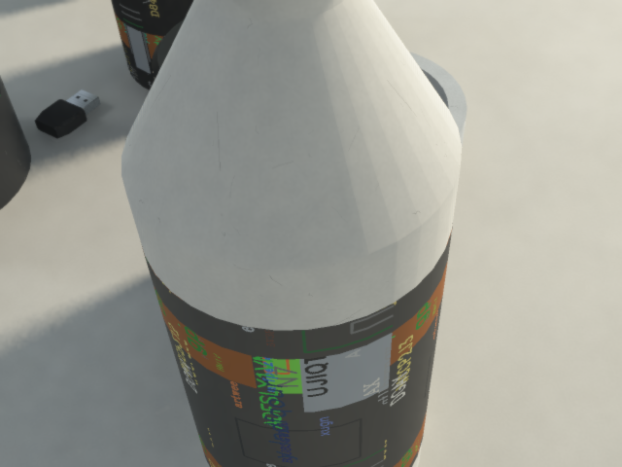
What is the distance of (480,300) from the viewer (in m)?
0.277

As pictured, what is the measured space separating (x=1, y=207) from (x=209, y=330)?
0.682ft

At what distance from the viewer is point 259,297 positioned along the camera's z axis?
0.442ft

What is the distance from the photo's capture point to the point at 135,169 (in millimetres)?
141

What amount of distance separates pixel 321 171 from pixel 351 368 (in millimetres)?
48

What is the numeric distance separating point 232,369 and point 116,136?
8.78 inches

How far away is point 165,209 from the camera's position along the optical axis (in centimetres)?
13.4

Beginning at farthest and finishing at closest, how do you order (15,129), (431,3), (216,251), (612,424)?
(431,3) → (15,129) → (612,424) → (216,251)

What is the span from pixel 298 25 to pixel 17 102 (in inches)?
11.66

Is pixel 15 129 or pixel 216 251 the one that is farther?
pixel 15 129

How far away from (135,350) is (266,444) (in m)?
0.106

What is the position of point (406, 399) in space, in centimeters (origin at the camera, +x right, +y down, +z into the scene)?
(2.3, 4.0, 17.9)

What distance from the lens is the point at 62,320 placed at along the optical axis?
0.278 meters

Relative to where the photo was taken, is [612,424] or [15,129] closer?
[612,424]

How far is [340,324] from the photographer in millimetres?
142

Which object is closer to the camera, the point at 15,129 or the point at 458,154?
the point at 458,154

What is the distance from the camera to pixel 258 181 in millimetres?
125

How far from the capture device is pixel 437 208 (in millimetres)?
137

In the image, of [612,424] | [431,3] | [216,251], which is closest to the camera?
[216,251]

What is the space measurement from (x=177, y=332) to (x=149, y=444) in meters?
0.095

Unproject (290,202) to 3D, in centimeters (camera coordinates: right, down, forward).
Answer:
(-0.4, -0.5, 12.5)

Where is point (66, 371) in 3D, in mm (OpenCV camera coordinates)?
(-86, 48, 262)

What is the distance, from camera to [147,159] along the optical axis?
13.7cm
